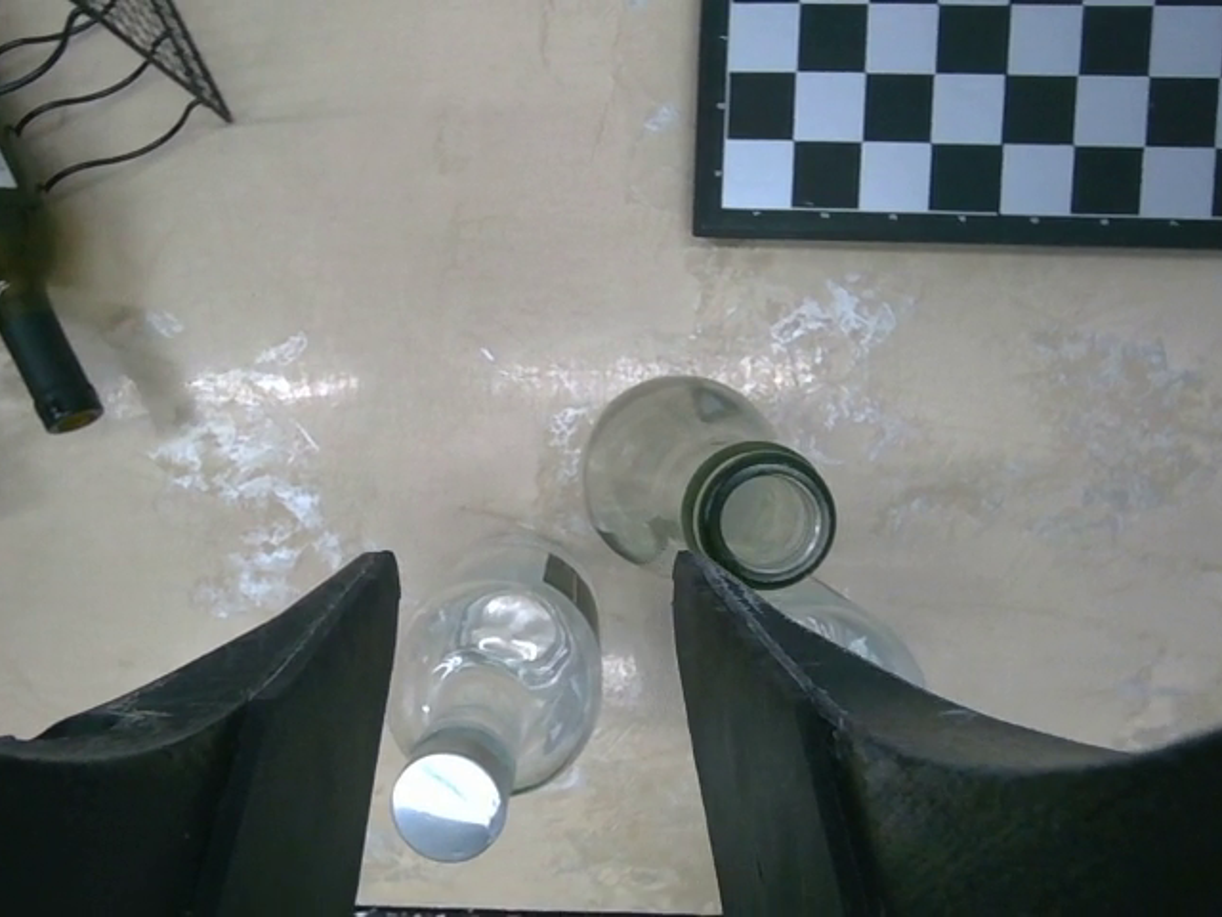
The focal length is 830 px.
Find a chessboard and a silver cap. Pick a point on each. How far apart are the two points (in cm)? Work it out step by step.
Chessboard: pixel (1045, 123), depth: about 42.9 cm
Silver cap: pixel (455, 784), depth: about 23.5 cm
Offset across the image: about 39.5 cm
Depth offset = 42.9 - 23.5 = 19.4 cm
Straight-line distance = sqrt(offset across the image^2 + depth offset^2) = sqrt(39.5^2 + 19.4^2) = 44.0 cm
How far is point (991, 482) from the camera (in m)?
0.458
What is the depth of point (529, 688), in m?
0.300
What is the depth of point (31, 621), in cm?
49.5
